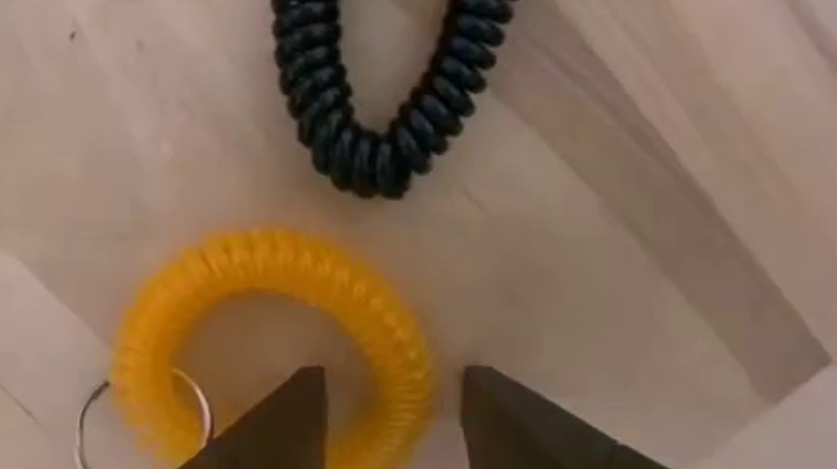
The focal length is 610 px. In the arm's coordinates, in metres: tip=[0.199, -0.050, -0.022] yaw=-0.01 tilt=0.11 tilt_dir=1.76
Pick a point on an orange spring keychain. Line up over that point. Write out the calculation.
Orange spring keychain: pixel (256, 352)
Going straight down, the gripper lands at: (400, 373)
Offset right in the image: about -0.029 m
Offset up in the image: about 0.001 m
Image right, in the arm's axes = (cos(yaw), sin(yaw)) = (cos(-0.01), sin(-0.01)) = (1.000, -0.010)
Image up, in the arm's axes = (-sin(yaw), cos(yaw)) = (0.010, 1.000)
Move = offset right * image right + offset up * image up = -0.029 * (1.000, -0.010) + 0.001 * (0.010, 1.000) = (-0.029, 0.001) m
Goal = tip + move = (0.199, -0.050) + (-0.029, 0.001) = (0.170, -0.049) m
Distance to move = sqrt((-0.029)^2 + 0.001^2) = 0.029 m
Lined up already (within 0.02 m)? 0.029 >= 0.02, so no
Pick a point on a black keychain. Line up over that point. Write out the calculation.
Black keychain: pixel (396, 57)
Going straight down, the gripper lands at: (400, 373)
Offset right in the image: about -0.003 m
Offset up in the image: about 0.057 m
Image right, in the arm's axes = (cos(yaw), sin(yaw)) = (cos(-0.01), sin(-0.01)) = (1.000, -0.010)
Image up, in the arm's axes = (-sin(yaw), cos(yaw)) = (0.010, 1.000)
Move = offset right * image right + offset up * image up = -0.003 * (1.000, -0.010) + 0.057 * (0.010, 1.000) = (-0.002, 0.057) m
Goal = tip + move = (0.199, -0.050) + (-0.002, 0.057) = (0.197, 0.007) m
Distance to move = sqrt((-0.002)^2 + 0.057^2) = 0.057 m
Lined up already (within 0.02 m)? 0.057 >= 0.02, so no
